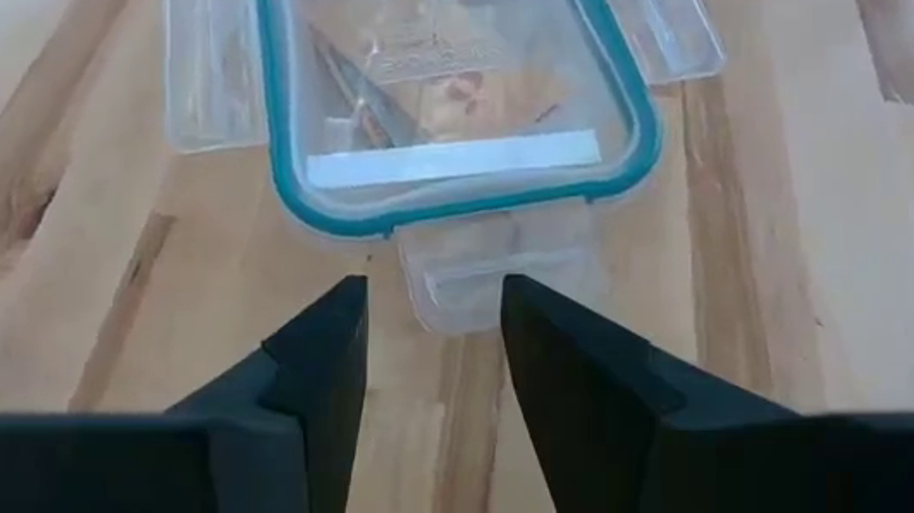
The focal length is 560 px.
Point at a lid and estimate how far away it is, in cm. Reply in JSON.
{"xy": [444, 66], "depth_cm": 26.1}
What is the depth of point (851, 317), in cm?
20.8
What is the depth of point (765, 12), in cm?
28.4
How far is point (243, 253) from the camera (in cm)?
22.5
